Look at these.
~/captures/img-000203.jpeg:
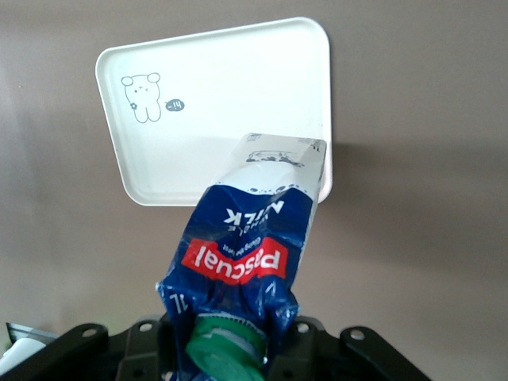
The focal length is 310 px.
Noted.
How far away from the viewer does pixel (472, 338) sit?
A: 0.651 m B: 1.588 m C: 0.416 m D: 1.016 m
C
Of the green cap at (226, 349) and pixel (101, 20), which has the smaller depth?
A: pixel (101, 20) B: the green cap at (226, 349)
B
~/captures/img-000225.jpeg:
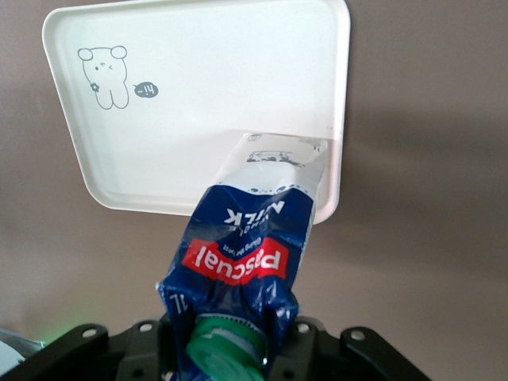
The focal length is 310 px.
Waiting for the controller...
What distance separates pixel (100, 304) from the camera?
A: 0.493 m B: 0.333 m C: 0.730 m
A
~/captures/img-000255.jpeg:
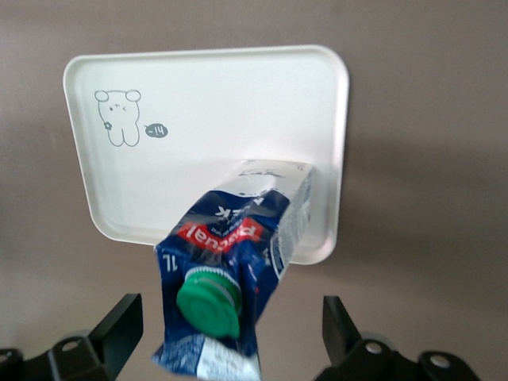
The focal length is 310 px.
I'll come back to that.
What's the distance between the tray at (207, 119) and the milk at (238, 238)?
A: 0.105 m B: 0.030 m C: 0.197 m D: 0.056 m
C
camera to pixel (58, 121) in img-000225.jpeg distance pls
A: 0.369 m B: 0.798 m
A
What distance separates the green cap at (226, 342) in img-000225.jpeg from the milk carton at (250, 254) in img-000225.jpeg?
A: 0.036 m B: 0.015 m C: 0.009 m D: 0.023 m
A
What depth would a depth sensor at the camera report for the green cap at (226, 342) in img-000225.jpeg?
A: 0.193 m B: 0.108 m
B
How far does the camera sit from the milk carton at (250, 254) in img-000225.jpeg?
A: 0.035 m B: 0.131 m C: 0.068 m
B
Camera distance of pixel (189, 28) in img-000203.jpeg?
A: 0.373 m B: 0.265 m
A
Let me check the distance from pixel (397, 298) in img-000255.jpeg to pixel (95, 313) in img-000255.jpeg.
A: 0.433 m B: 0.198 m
A
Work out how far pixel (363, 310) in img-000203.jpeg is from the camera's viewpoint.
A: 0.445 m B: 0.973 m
A
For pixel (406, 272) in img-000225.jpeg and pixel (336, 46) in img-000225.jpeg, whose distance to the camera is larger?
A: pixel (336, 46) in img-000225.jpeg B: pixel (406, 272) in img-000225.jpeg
B
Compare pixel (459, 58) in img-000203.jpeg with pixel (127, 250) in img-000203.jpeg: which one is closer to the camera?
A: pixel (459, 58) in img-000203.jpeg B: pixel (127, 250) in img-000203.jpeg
A
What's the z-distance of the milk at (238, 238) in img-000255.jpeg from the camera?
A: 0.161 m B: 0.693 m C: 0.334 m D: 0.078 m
A
